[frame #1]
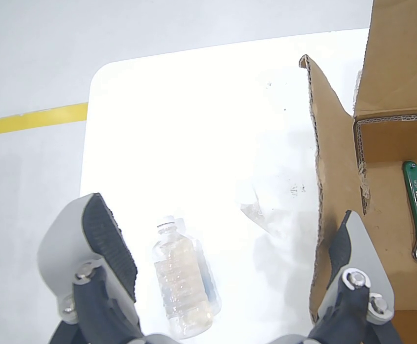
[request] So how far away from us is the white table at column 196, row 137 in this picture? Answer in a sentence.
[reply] In camera coordinates, the white table at column 196, row 137 has a depth of 43.6 cm.
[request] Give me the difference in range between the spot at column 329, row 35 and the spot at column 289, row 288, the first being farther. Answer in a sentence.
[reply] The additional distance from the camera to the spot at column 329, row 35, beyond the spot at column 289, row 288, is 8.4 cm.
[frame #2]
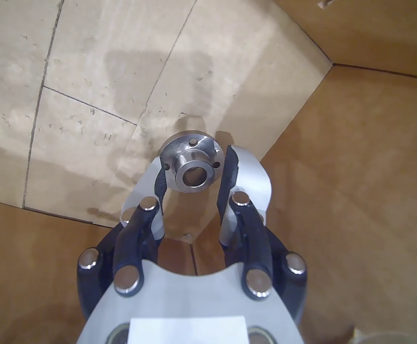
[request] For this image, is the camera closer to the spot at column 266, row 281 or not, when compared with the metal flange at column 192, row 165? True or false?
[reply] true
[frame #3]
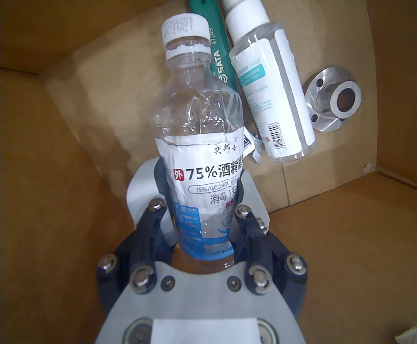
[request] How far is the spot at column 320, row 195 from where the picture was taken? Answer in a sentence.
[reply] Along the camera's viewing axis, the spot at column 320, row 195 is 17.7 cm out.
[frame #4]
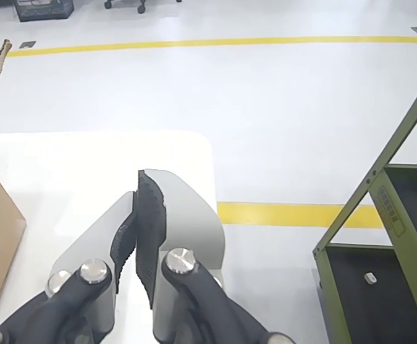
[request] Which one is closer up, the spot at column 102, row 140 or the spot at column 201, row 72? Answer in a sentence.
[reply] Measured from the camera, the closer of the spot at column 102, row 140 and the spot at column 201, row 72 is the spot at column 102, row 140.
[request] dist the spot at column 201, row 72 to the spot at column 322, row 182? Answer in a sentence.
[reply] As the crow flies, the spot at column 201, row 72 to the spot at column 322, row 182 is 97.0 cm.
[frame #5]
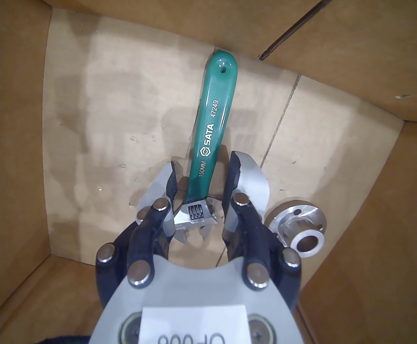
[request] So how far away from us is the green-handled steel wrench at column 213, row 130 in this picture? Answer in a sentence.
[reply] The green-handled steel wrench at column 213, row 130 has a depth from the camera of 10.8 cm.
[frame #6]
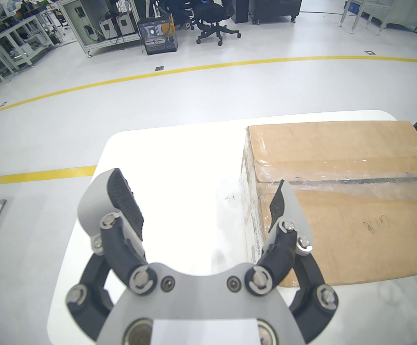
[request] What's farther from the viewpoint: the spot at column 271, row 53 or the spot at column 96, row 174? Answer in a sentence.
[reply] Given the spot at column 271, row 53 and the spot at column 96, row 174, the farther one from the lens is the spot at column 271, row 53.
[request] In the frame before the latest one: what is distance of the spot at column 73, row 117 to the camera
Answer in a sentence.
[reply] Relative to the camera, the spot at column 73, row 117 sits at a depth of 11.1 cm.
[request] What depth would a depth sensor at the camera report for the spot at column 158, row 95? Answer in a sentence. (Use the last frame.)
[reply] The spot at column 158, row 95 sits 170.7 cm from the camera.
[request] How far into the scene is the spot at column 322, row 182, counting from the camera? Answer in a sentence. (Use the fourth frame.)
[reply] Measured from the camera, the spot at column 322, row 182 is 128.6 cm away.
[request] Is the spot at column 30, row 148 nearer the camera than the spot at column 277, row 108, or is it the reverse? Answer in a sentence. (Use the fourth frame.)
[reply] Between the spot at column 30, row 148 and the spot at column 277, row 108, the one more in the foreground is the spot at column 30, row 148.
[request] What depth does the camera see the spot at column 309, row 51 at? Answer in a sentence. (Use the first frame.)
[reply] Relative to the camera, the spot at column 309, row 51 sits at a depth of 42.0 cm.
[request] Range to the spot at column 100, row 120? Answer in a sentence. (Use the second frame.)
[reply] The distance from the camera to the spot at column 100, row 120 is 11.2 cm.
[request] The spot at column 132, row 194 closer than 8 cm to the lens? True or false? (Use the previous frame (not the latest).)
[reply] false
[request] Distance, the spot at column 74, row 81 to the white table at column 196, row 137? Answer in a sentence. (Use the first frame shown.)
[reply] The spot at column 74, row 81 and the white table at column 196, row 137 are 127.7 cm apart.
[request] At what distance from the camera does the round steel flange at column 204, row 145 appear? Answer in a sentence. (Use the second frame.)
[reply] The estimated depth of the round steel flange at column 204, row 145 from the camera is 12.7 cm.
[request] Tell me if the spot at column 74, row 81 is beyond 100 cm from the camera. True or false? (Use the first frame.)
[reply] true
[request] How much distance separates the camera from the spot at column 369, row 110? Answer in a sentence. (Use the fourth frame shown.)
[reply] From where the picture was taken, the spot at column 369, row 110 is about 164.0 cm away.
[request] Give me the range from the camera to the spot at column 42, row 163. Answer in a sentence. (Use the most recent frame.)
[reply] The range from the camera to the spot at column 42, row 163 is 139.5 cm.
